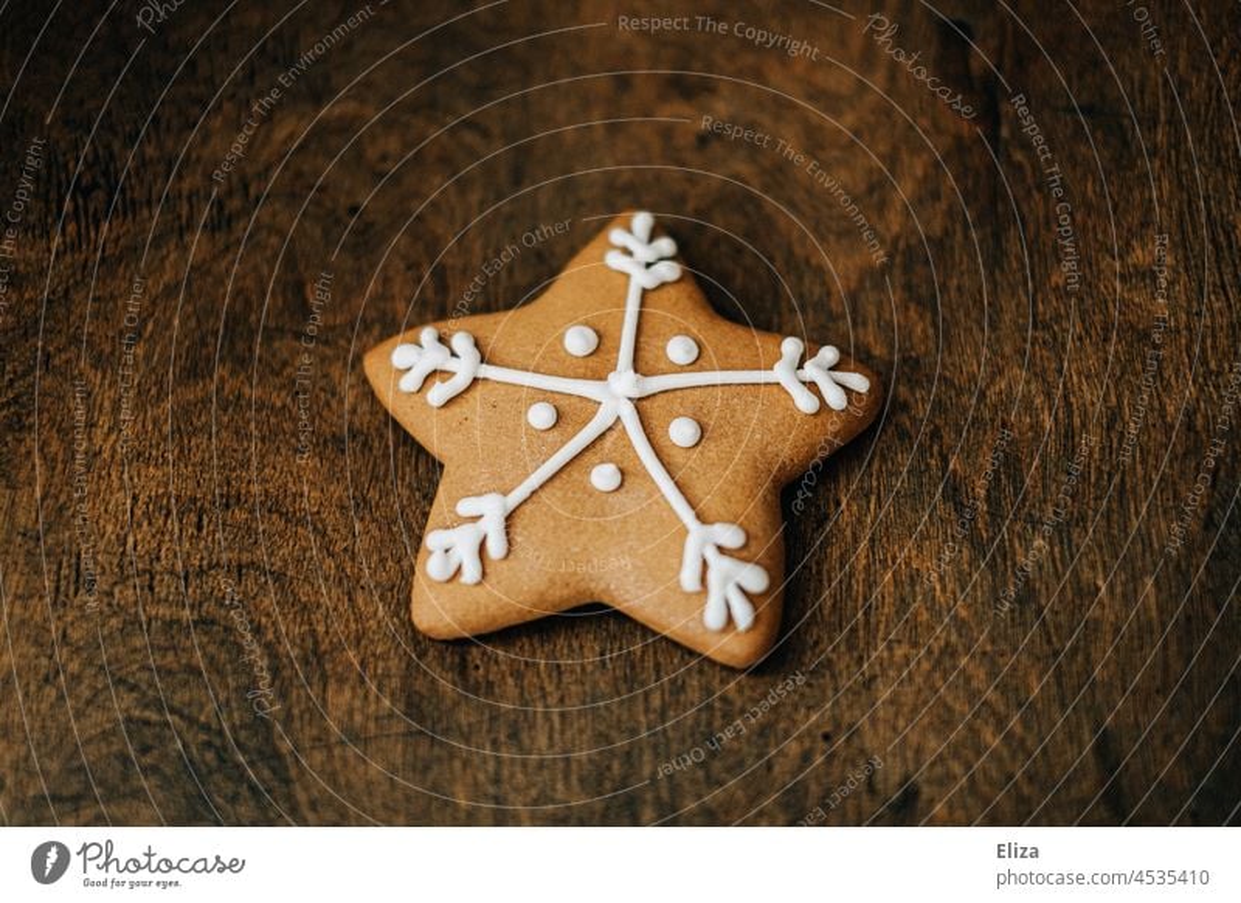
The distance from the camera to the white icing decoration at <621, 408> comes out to 0.28 m.
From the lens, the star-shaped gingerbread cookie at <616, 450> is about 0.28 m away.
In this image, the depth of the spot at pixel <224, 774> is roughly 0.28 m.
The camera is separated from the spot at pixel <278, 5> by 0.31 m.
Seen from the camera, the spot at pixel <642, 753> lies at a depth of 0.28 m.
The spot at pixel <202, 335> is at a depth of 0.30 m.
